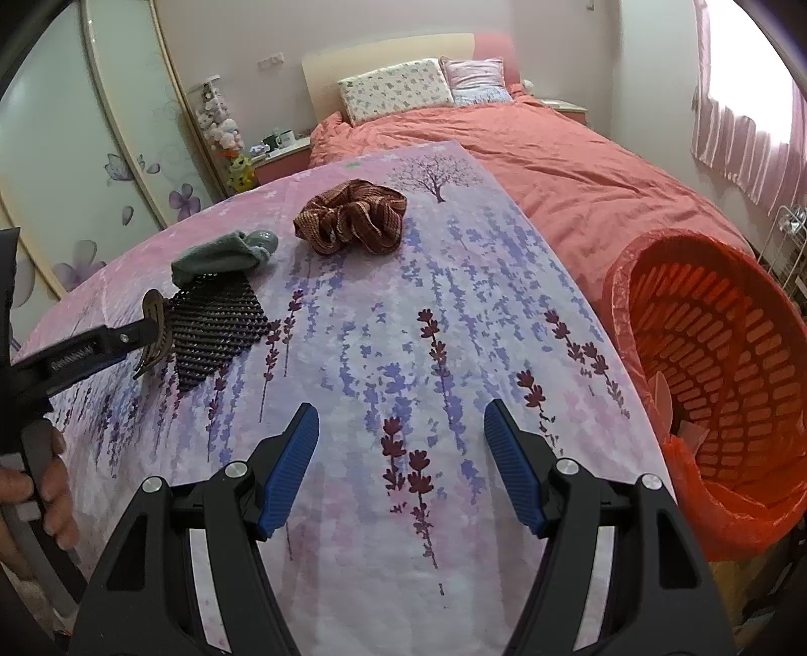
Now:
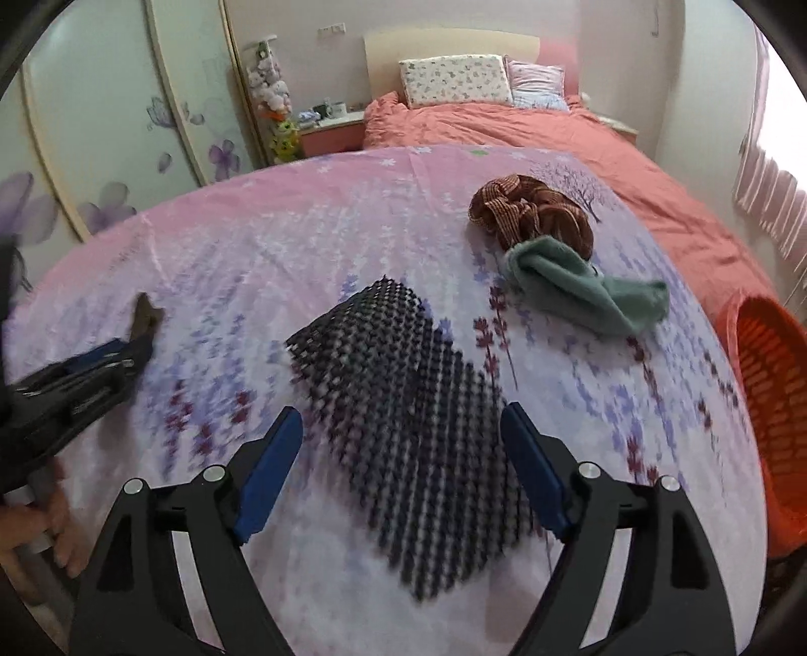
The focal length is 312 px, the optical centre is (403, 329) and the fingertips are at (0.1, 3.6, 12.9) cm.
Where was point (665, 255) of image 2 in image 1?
[522, 217]
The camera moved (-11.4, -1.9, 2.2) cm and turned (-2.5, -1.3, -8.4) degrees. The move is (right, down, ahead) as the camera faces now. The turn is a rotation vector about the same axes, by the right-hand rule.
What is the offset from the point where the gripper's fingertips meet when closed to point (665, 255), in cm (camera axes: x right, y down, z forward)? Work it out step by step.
Same point in image 1: (522, 217)
Lens distortion: too large to triangulate
Depth ≈ 18.9 cm
Right of the camera ≈ 22.2 cm
Down from the camera ≈ -6.3 cm
Offset = (right, down, depth) - fingertips = (22.2, -6.3, 18.9) - (0.1, 3.6, 12.9) = (22.1, -9.9, 6.0) cm
Between the fingers? no
